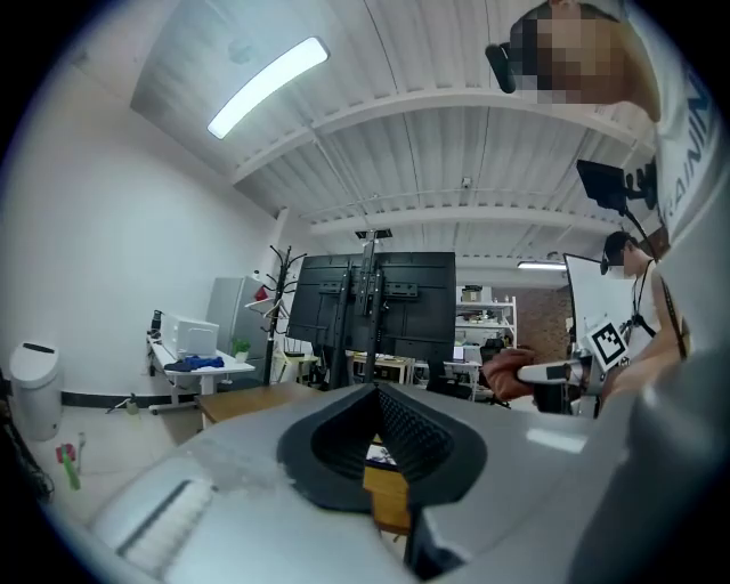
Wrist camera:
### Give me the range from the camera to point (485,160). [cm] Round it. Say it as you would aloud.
One hundred thirty-one centimetres

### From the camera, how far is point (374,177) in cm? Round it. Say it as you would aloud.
One hundred eighty-three centimetres

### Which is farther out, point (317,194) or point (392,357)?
Point (392,357)

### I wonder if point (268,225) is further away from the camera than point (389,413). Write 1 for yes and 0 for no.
1

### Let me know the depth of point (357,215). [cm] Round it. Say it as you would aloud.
Two hundred fifty-eight centimetres

